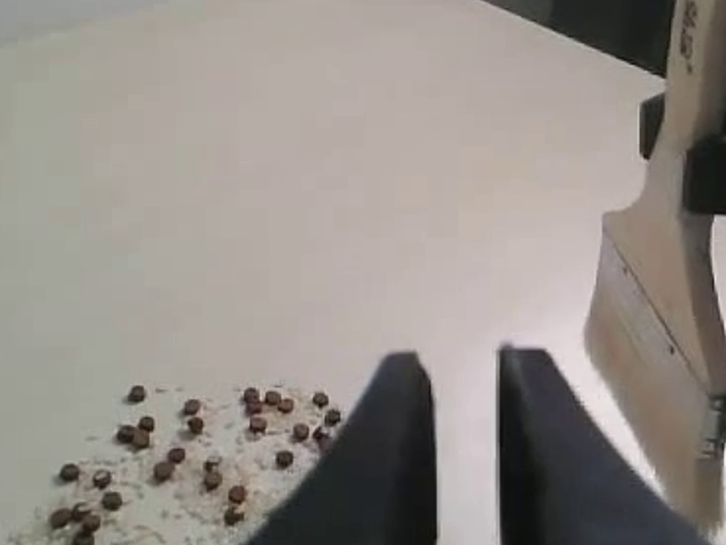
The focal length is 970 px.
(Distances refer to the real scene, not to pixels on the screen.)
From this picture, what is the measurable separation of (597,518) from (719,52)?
0.172 m

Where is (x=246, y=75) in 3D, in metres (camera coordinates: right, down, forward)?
(-0.090, -0.152, 0.747)

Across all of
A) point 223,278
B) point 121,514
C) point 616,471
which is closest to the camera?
point 616,471

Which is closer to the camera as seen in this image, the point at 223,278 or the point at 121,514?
the point at 121,514

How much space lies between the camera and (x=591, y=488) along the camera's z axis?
8.4 centimetres

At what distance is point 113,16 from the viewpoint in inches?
30.88

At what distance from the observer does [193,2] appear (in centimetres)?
83.9

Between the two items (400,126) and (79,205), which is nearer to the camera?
(79,205)

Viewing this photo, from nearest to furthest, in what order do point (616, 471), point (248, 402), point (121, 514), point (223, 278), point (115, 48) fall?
1. point (616, 471)
2. point (121, 514)
3. point (248, 402)
4. point (223, 278)
5. point (115, 48)

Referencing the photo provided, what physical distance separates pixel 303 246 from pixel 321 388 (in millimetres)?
118

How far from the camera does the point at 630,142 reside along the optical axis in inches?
31.02

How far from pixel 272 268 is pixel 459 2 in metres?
0.520

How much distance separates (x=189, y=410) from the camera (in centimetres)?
46.4

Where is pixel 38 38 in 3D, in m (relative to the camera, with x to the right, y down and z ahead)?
(-0.239, -0.174, 0.732)

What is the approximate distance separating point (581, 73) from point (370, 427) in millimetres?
840

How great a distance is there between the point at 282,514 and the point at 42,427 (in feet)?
1.262

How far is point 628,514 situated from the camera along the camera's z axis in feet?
0.264

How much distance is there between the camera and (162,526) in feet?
1.364

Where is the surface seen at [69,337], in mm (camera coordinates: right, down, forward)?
(-140, 30, 490)

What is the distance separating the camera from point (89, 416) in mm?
454

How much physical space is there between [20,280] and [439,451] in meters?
0.229

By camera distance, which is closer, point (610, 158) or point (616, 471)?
point (616, 471)

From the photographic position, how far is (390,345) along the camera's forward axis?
52.9 centimetres
